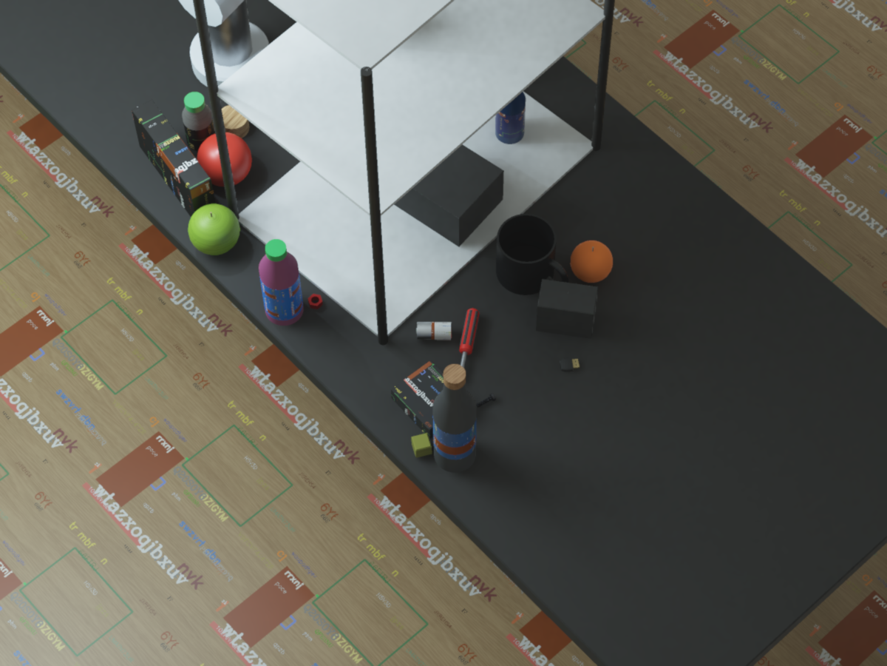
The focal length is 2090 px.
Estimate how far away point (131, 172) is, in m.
3.228
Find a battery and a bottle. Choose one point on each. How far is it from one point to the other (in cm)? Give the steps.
Battery: pixel (434, 330), depth ≈ 305.2 cm
Bottle: pixel (196, 121), depth ≈ 316.9 cm
Offset in the image plane ≈ 48.0 cm
Depth offset = 316.9 - 305.2 = 11.7 cm
Distance = sqrt(offset in the image plane^2 + depth offset^2) = sqrt(48.0^2 + 11.7^2) = 49.4 cm
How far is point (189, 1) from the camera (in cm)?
315.9
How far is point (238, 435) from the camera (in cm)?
378.1
